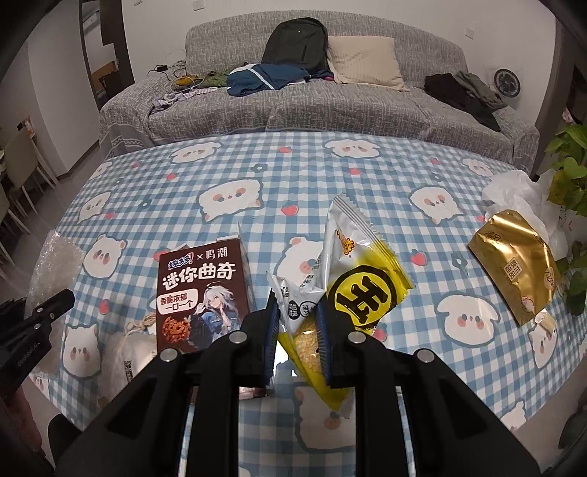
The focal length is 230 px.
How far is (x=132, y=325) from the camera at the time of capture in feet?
0.655

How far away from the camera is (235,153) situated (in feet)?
1.321

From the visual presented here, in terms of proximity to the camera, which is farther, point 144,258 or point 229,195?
point 229,195

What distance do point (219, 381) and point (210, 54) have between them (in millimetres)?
1571

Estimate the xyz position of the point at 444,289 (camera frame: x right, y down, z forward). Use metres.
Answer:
(0.178, 0.062, 0.230)

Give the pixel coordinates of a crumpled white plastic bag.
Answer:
(521,194)

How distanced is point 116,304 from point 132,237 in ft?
0.369

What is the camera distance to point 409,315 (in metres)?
0.214

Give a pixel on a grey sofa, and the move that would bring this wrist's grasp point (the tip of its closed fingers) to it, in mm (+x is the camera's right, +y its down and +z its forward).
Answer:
(330, 107), offset (120, -540, 627)

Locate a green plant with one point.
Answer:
(573,177)

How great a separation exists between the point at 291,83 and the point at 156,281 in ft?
3.379

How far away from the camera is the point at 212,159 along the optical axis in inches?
15.47

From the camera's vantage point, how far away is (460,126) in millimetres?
743

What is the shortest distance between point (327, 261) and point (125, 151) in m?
1.219

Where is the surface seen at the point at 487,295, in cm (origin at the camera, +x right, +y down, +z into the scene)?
(25.3, 7.6, 21.9)

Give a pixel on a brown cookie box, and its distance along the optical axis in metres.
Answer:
[201,290], 0.185 metres

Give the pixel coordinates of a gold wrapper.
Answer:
(513, 264)

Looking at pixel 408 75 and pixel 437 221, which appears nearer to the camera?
pixel 437 221

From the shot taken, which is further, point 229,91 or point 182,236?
point 229,91

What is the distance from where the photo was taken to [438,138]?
78.7 centimetres

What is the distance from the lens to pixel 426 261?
25.5cm

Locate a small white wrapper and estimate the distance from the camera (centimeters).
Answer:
(295, 299), 10.4 centimeters

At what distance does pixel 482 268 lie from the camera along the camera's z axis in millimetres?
245
